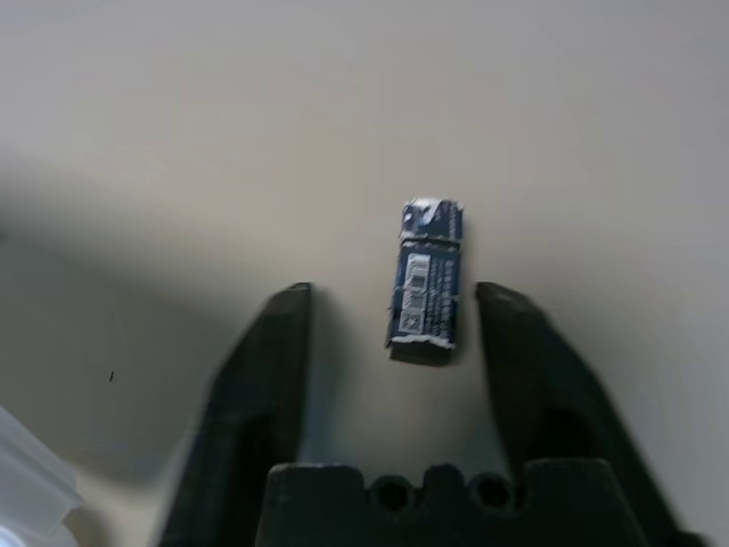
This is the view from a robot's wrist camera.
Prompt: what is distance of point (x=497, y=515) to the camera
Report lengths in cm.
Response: Roughly 6 centimetres.

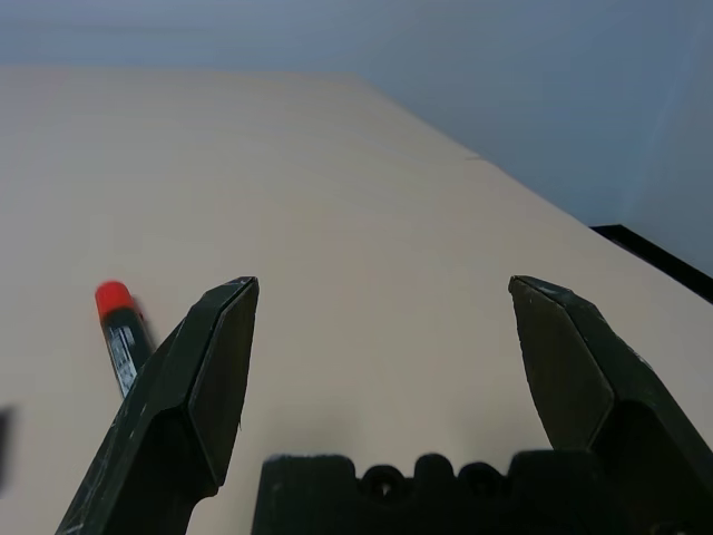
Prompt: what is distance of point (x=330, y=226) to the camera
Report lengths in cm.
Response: Roughly 34 centimetres.

